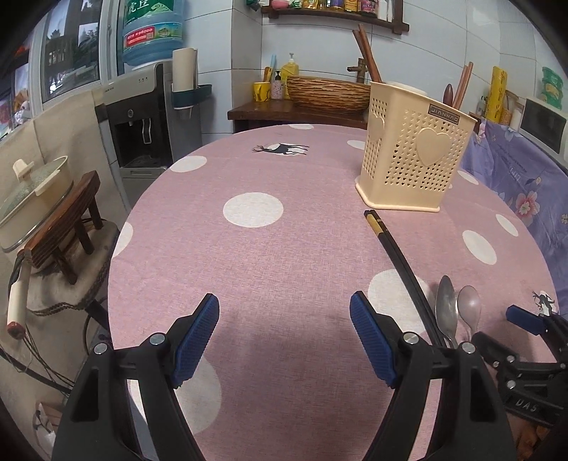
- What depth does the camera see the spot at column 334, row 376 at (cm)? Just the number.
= 12.1
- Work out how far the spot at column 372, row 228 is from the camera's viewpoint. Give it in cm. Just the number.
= 23.2
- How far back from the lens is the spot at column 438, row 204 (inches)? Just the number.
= 10.3
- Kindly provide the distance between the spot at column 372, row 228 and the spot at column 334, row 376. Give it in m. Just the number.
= 0.164
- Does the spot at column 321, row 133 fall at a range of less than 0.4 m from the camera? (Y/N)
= N
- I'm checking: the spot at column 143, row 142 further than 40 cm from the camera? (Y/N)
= Y
